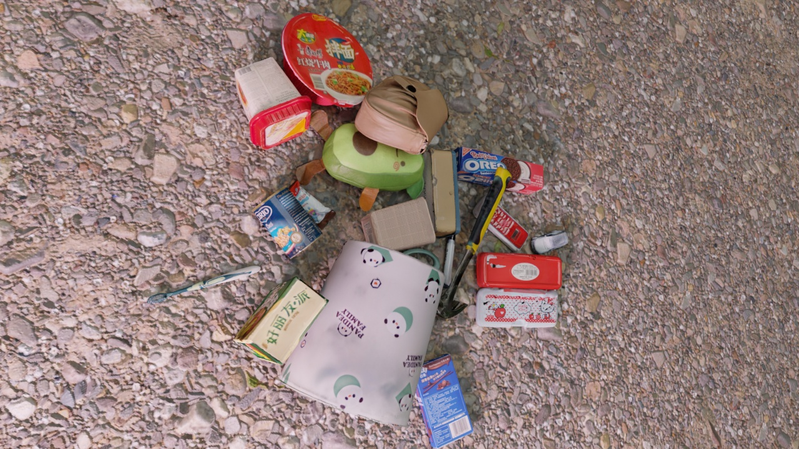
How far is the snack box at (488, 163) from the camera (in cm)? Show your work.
Edge pixels: (456, 160), (544, 181)
True size ~ 19.1 cm
Size in pixels = sqrt((544 - 456)**2 + (181 - 160)**2) = 90 px
Focal length ~ 570 px
Distance = focal length * true size / size in pixels = 570 * 19.1 / 90 = 121.0 cm
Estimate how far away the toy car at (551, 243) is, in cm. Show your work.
Edge pixels: (531, 249), (568, 237)
True size ~ 8.6 cm
Size in pixels = sqrt((568 - 531)**2 + (249 - 237)**2) = 39 px
Distance = focal length * true size / size in pixels = 570 * 8.6 / 39 = 125.7 cm
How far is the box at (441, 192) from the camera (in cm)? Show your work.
Edge pixels: (438, 149), (444, 236)
True size ~ 17.2 cm
Size in pixels = sqrt((444 - 438)**2 + (236 - 149)**2) = 87 px
Distance = focal length * true size / size in pixels = 570 * 17.2 / 87 = 112.7 cm
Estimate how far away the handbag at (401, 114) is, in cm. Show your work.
Edge pixels: (363, 97), (439, 130)
True size ~ 15.3 cm
Size in pixels = sqrt((439 - 363)**2 + (130 - 97)**2) = 83 px
Distance = focal length * true size / size in pixels = 570 * 15.3 / 83 = 105.1 cm
